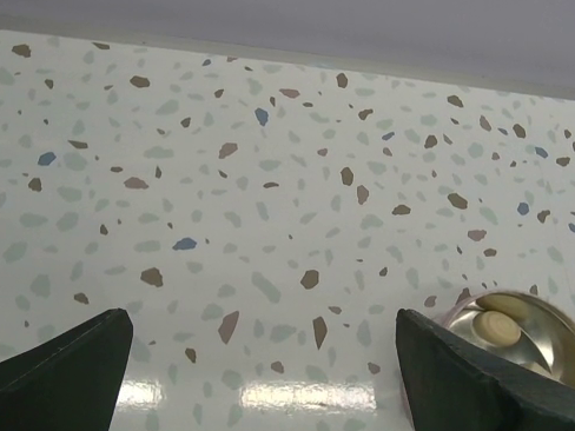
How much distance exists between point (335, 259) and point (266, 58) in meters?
0.234

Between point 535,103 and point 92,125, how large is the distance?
47.7cm

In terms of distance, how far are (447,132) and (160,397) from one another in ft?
1.240

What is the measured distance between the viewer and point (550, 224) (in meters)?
0.458

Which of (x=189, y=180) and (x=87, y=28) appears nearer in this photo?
(x=189, y=180)

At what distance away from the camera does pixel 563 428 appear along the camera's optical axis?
60mm

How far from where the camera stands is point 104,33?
47.7 centimetres

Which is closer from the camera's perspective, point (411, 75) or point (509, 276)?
point (509, 276)

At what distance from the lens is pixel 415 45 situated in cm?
51.3

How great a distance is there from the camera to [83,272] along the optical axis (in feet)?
1.190

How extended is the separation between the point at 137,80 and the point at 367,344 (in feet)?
1.082

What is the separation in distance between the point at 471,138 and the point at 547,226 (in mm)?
118

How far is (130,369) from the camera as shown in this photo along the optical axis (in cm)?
33.6

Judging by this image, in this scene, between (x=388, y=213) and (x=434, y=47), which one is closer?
(x=388, y=213)

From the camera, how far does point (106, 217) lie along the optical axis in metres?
0.387

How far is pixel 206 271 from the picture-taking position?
38.0 cm

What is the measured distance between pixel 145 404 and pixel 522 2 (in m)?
0.504

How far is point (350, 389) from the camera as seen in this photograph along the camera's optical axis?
13.96 inches

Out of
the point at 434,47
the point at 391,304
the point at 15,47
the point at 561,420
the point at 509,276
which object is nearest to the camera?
the point at 561,420

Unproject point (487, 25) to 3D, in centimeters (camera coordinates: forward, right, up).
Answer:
(48.8, 20.8, 19.8)

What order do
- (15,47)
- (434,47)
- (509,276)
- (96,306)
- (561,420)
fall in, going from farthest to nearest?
(434,47) → (15,47) → (509,276) → (96,306) → (561,420)

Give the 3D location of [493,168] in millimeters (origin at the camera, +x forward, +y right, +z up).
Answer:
(477, 213, 48)

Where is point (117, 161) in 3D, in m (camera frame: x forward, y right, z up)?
(0.412, -0.152, 0.048)
